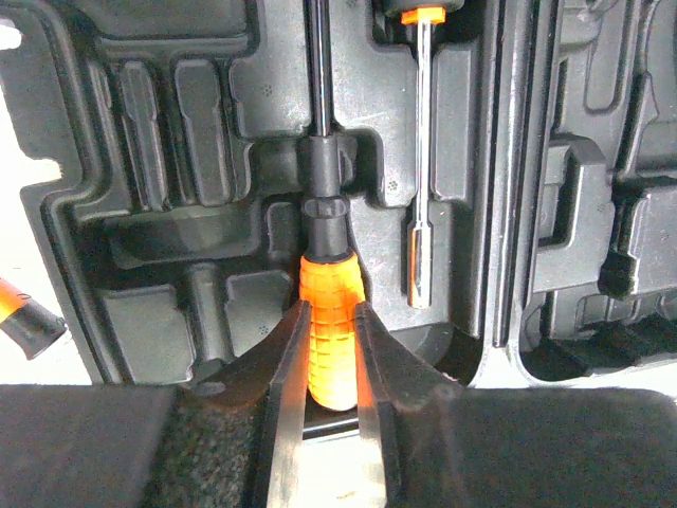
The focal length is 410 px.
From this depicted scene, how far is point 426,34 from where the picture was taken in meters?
0.13

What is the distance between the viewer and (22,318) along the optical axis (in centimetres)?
14.1

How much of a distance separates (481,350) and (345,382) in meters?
0.06

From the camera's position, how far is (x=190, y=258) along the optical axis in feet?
0.47

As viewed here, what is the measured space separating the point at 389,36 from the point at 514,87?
0.145ft

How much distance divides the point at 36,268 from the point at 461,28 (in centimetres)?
17.0

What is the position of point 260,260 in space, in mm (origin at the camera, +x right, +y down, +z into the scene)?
(-28, 0, 144)

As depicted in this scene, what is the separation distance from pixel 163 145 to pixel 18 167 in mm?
60

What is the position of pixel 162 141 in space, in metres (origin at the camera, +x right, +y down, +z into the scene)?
(-0.051, -0.034, 0.116)

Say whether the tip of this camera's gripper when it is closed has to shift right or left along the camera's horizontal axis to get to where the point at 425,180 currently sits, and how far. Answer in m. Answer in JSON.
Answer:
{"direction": "right", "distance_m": 0.033}

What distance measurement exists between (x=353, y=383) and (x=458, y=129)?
9.8 cm

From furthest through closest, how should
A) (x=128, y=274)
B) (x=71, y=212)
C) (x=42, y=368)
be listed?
(x=42, y=368), (x=128, y=274), (x=71, y=212)

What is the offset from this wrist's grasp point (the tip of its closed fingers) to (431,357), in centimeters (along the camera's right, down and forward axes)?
(4.3, 2.4, 2.9)

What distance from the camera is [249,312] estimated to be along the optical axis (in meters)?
0.14

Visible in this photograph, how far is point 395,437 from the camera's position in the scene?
4.9 cm

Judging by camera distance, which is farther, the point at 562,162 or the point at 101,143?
the point at 562,162

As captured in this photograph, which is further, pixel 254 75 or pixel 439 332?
pixel 439 332

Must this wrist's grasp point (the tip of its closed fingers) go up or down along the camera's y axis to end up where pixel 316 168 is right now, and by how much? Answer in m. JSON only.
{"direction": "up", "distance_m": 0.047}

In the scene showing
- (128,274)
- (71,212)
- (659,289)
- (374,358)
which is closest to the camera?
(374,358)

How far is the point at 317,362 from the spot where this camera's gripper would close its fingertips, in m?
0.02

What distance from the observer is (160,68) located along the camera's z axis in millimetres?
121

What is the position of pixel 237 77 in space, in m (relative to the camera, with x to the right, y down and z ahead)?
(-0.030, -0.054, 0.120)

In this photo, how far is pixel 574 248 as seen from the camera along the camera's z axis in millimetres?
162

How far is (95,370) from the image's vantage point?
0.405 ft

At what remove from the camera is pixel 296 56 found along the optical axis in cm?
12.1

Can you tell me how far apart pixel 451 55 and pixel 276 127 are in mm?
62

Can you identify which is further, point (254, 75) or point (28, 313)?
point (28, 313)
